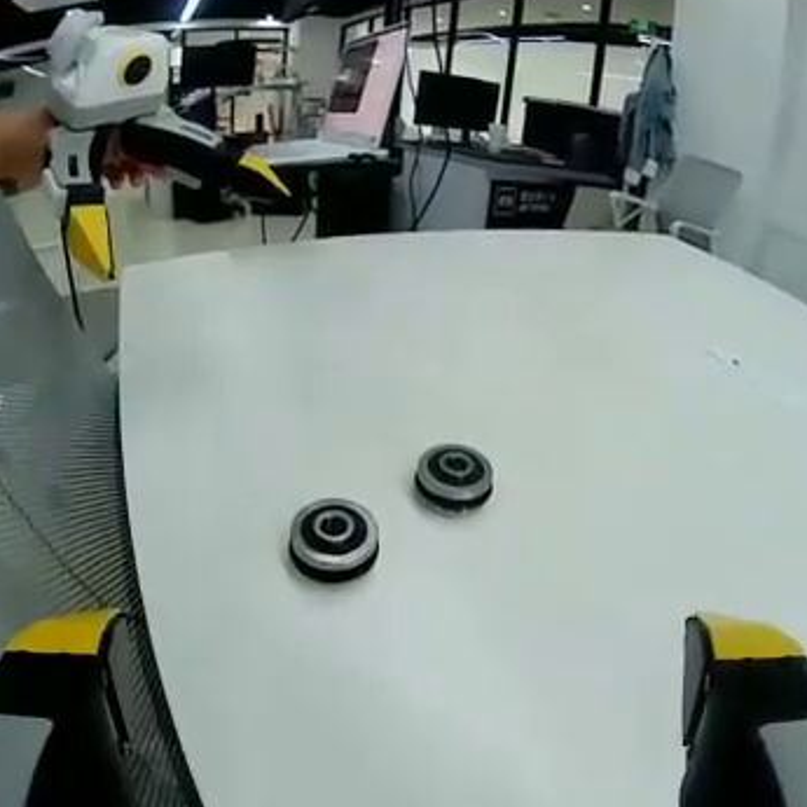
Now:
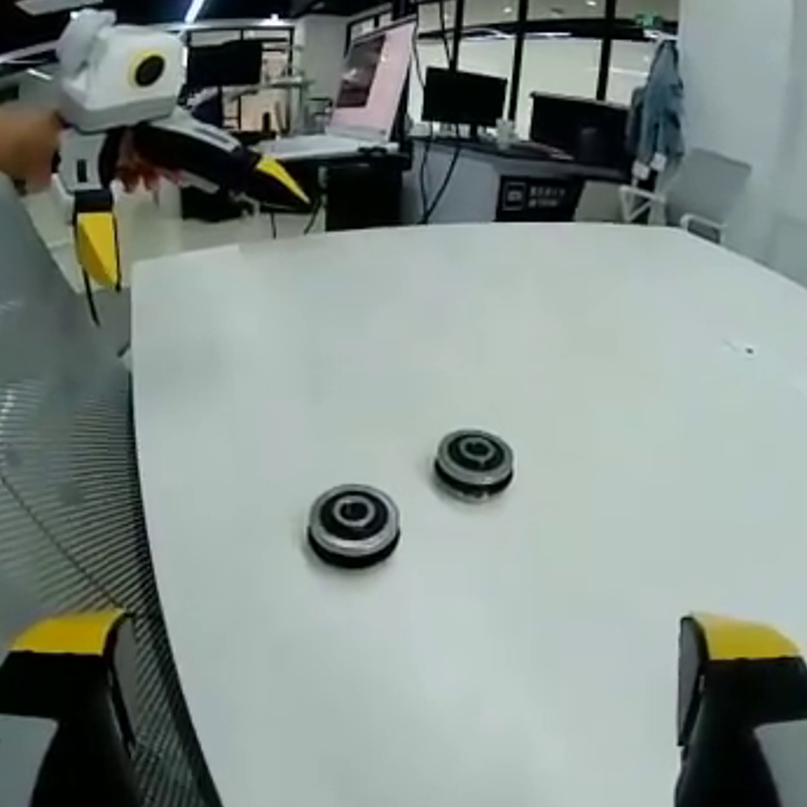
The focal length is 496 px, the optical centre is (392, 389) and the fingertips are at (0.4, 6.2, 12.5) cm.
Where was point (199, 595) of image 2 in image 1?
[183, 605]
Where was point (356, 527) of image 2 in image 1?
[336, 542]
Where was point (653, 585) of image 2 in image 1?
[639, 597]
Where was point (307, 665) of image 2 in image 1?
[288, 675]
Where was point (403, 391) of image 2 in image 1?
[386, 403]
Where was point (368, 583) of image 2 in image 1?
[348, 596]
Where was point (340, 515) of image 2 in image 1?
[320, 530]
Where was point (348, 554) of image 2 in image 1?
[328, 568]
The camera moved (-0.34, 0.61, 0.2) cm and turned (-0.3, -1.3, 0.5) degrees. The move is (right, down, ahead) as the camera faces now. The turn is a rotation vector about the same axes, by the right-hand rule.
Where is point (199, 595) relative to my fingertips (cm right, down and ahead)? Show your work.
In image 1: (183, 605)
Lens distortion: too large to triangulate
Depth ≈ 19.5 cm
Right of the camera ≈ -8.5 cm
Down from the camera ≈ 9.1 cm
Offset = (right, down, depth) - fingertips = (-8.5, 9.1, 19.5) - (0.4, 6.2, 12.5) = (-8.9, 2.9, 7.0) cm
Between the fingers? no
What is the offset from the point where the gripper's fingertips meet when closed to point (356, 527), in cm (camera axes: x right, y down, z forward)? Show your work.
In image 1: (336, 542)
Lens distortion: too large to triangulate
Depth ≈ 21.4 cm
Right of the camera ≈ -1.6 cm
Down from the camera ≈ 6.1 cm
Offset = (right, down, depth) - fingertips = (-1.6, 6.1, 21.4) - (0.4, 6.2, 12.5) = (-2.0, -0.1, 8.9) cm
Between the fingers? no
